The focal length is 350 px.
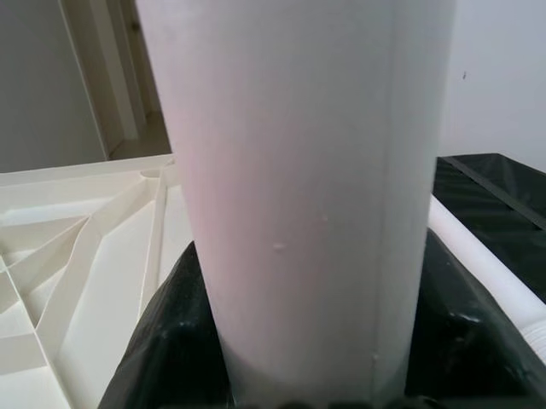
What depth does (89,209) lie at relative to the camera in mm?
373

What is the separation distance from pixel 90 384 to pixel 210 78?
221mm

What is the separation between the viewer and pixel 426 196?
0.06m

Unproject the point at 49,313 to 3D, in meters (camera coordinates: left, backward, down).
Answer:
(0.167, -0.252, 0.082)

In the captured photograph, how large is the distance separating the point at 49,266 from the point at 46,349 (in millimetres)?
105

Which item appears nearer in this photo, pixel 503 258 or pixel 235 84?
pixel 235 84

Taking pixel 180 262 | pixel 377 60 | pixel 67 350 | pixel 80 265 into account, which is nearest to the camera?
pixel 377 60

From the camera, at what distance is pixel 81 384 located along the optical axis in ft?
0.67

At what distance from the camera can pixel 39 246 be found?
33.2cm

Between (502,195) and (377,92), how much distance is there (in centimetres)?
56.1

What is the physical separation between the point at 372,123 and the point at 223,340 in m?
0.04

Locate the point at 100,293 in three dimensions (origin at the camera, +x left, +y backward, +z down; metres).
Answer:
(0.141, -0.276, 0.073)

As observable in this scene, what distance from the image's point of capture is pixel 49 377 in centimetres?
20.8

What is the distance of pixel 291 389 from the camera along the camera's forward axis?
0.06m

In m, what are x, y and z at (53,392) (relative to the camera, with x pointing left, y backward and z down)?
(0.130, -0.200, 0.111)

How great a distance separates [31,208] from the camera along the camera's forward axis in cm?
36.8

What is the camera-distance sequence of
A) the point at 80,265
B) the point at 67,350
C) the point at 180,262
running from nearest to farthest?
the point at 180,262 < the point at 67,350 < the point at 80,265

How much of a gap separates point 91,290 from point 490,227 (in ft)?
1.50

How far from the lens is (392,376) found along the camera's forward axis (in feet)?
0.20

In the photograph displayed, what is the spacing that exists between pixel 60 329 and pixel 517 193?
0.59m

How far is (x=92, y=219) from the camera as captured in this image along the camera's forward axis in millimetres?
357

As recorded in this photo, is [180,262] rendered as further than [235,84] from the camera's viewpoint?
Yes

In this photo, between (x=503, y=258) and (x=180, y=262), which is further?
(x=503, y=258)
